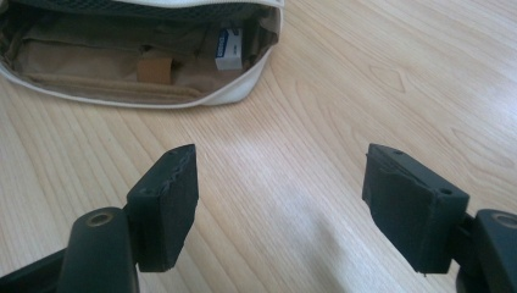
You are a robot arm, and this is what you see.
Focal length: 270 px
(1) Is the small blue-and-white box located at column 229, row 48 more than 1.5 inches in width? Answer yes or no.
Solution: No.
